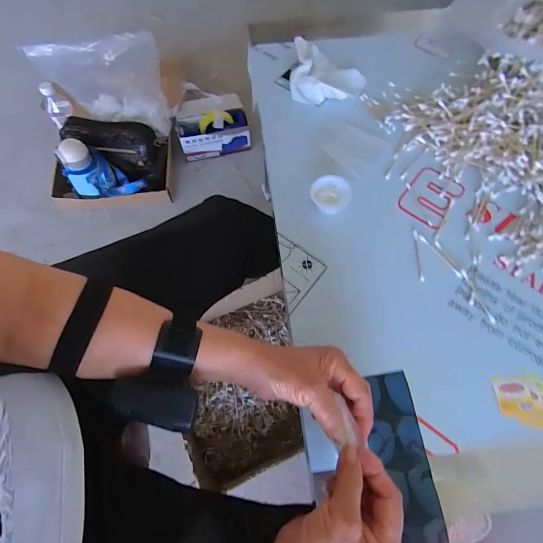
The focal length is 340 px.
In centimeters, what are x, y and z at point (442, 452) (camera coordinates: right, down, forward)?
(18.4, 19.4, 36.8)

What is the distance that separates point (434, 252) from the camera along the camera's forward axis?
0.46 metres

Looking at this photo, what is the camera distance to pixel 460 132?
0.50m

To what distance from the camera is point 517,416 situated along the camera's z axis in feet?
1.25

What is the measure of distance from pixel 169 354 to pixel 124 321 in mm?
46

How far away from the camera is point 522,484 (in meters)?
0.35

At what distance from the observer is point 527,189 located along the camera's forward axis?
0.48 m

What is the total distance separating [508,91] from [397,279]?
0.32 m

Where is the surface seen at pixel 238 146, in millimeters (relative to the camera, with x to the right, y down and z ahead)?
(-104, -390, 1071)

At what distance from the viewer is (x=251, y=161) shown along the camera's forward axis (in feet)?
3.55

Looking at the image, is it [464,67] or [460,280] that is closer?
[460,280]

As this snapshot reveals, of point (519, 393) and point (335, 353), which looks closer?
point (335, 353)

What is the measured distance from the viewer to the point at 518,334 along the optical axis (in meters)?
0.42

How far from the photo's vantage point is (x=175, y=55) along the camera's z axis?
45.64 inches

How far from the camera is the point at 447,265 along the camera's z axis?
45.0 centimetres

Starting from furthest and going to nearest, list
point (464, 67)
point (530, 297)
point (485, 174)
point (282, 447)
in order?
point (282, 447), point (464, 67), point (485, 174), point (530, 297)

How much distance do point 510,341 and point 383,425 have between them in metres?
0.19

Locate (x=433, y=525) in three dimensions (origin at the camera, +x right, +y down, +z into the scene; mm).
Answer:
(161, 252, 339)

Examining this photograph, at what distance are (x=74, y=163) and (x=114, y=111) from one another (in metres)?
0.21

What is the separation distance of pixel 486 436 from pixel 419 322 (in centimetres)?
13.9

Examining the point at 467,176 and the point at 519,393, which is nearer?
the point at 519,393

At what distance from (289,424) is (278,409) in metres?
0.06

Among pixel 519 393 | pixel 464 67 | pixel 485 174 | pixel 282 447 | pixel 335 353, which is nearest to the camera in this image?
pixel 335 353
